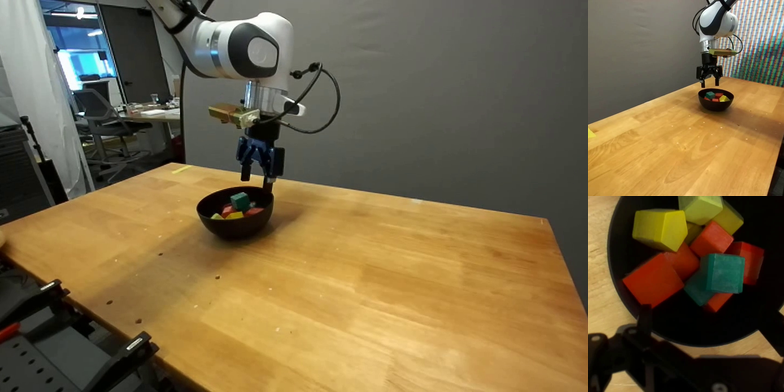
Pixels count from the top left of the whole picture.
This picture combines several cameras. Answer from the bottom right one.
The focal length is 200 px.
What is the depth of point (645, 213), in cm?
18.1
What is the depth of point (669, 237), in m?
0.178
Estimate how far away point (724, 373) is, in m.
0.083
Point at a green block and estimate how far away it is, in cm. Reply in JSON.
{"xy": [726, 273], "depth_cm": 17.5}
